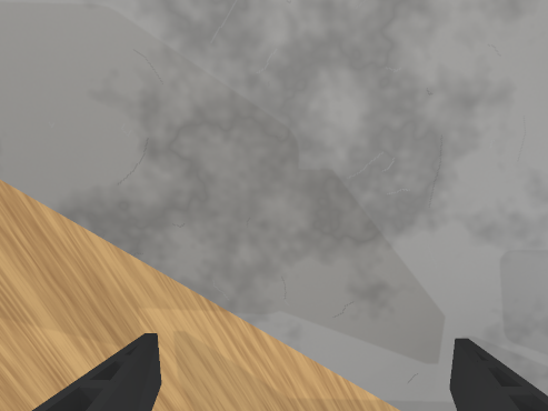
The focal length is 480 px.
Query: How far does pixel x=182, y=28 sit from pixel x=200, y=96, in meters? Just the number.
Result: 0.018
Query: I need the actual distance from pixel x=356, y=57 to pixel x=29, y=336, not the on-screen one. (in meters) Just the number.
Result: 0.139
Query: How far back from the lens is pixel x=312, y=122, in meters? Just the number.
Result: 0.133
